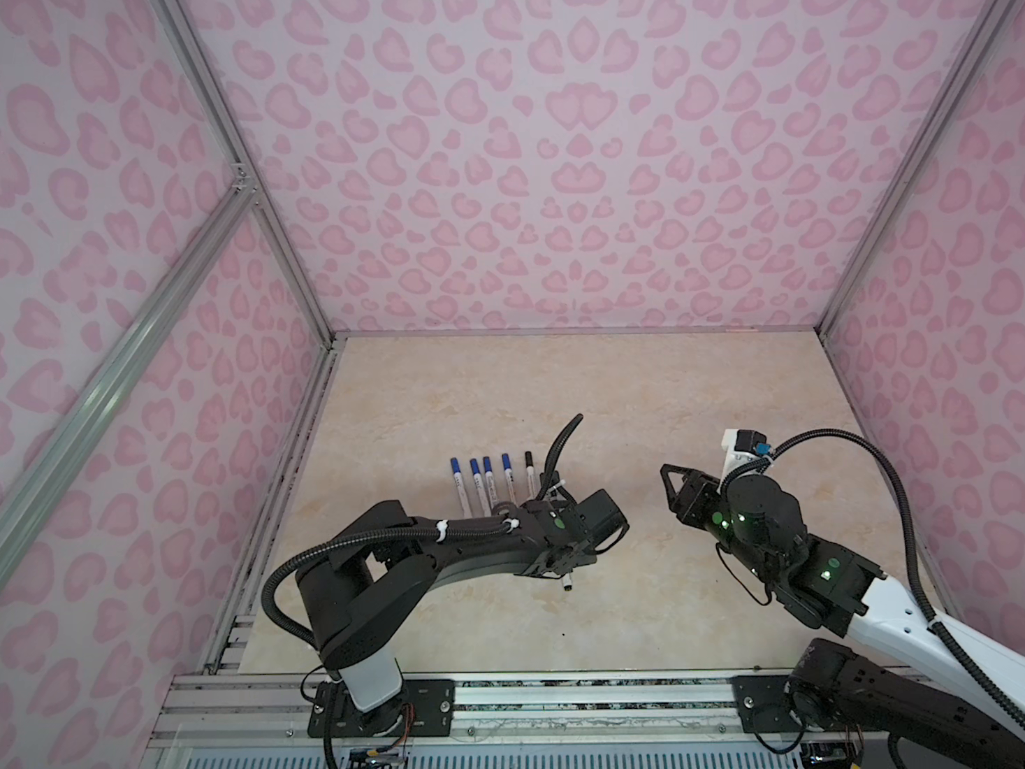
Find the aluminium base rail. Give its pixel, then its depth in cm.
(602, 704), 76.2 cm
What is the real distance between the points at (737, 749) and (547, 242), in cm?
91.0
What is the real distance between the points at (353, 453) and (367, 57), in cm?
69.3
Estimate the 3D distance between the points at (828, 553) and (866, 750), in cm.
36.3
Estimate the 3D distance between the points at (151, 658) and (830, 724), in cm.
92.1
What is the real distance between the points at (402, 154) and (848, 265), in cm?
94.1
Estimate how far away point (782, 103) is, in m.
0.884
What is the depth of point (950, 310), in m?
0.899
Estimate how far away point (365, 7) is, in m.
0.780
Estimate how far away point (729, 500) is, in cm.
57.4
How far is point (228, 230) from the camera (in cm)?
85.3
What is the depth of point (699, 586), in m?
0.860
